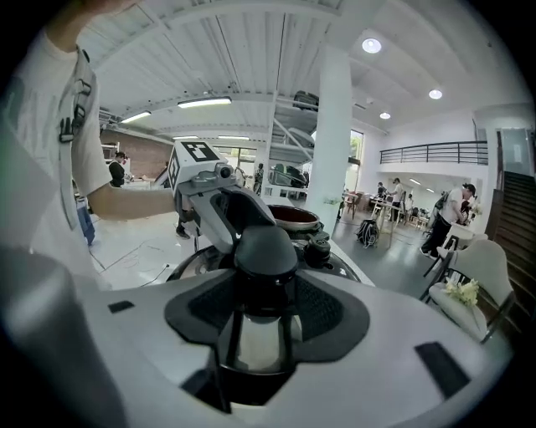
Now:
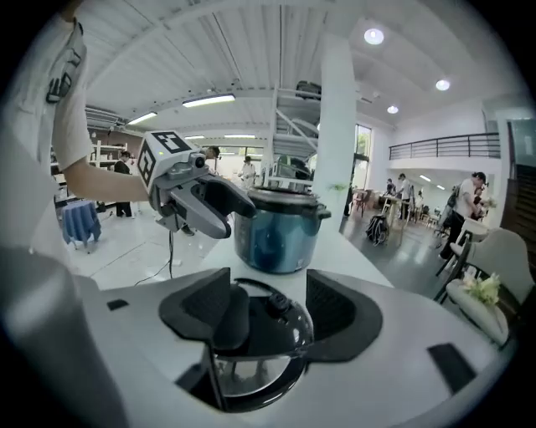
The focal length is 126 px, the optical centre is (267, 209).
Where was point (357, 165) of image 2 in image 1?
[348, 169]
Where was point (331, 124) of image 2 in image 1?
[327, 137]
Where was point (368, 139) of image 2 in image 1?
[360, 143]
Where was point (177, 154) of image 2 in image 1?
moved
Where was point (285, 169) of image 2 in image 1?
[281, 177]
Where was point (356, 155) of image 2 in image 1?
[348, 161]
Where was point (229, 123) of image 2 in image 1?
[224, 124]
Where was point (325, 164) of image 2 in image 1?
[320, 175]
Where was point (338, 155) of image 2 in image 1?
[333, 167]
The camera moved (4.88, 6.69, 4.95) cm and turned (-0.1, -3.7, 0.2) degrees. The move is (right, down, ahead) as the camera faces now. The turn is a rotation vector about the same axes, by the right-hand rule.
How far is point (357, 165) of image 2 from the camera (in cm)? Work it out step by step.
In image 1: (348, 169)
Lens distortion: too large to triangulate
Depth ~ 536.3 cm
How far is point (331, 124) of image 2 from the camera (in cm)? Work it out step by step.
In image 1: (327, 137)
Lens distortion: too large to triangulate
Depth ~ 81.5 cm
